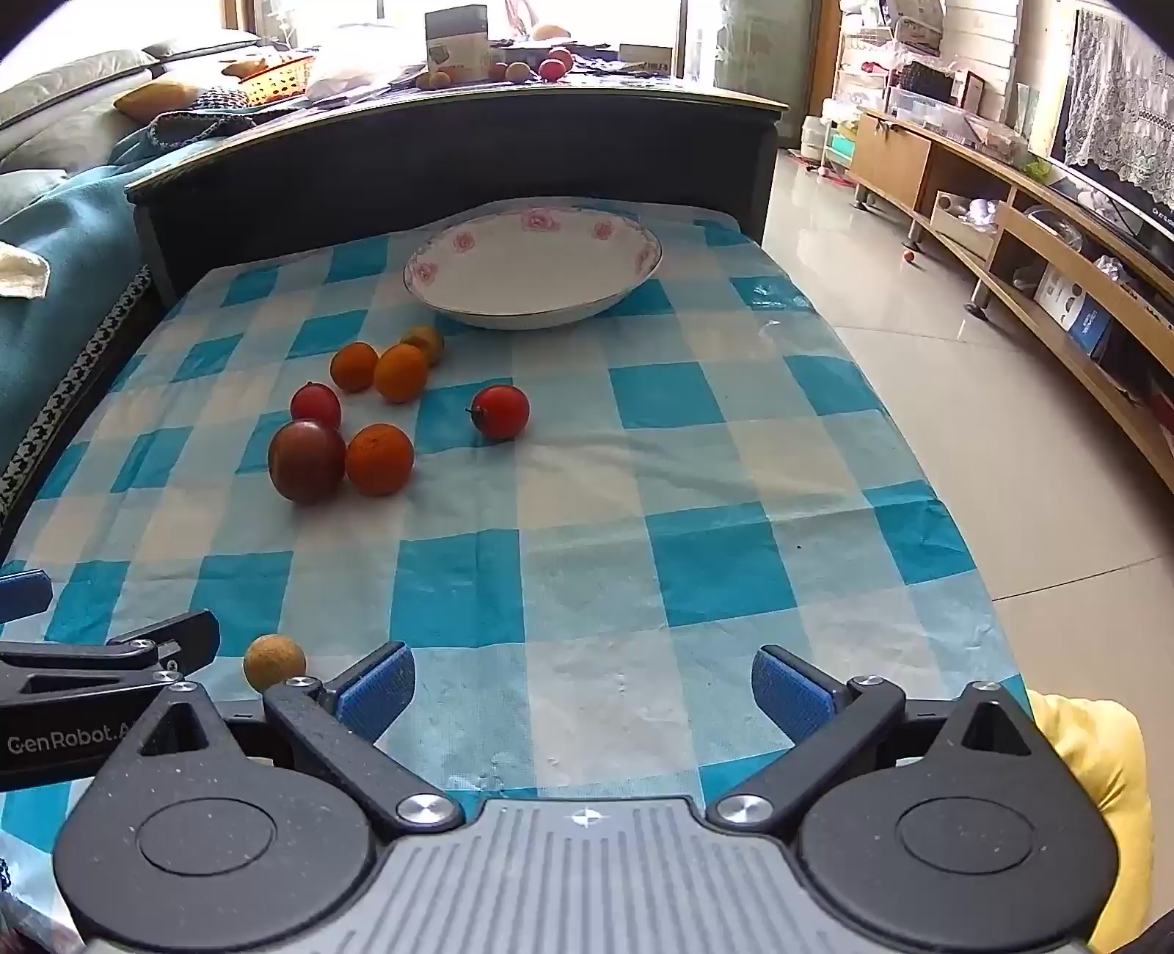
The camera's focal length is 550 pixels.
* **breadth of the red tomato at pixel (499, 412):** 2.9 cm
* **dist the dark red fruit at pixel (315, 402) to the white floral plate at pixel (536, 266):** 20.4 cm
* **which farther the brownish-green fruit at pixel (307, 455) vs the dark red fruit at pixel (315, 402):** the dark red fruit
* **farther target (the white floral plate, the orange at pixel (381, 455)):** the white floral plate
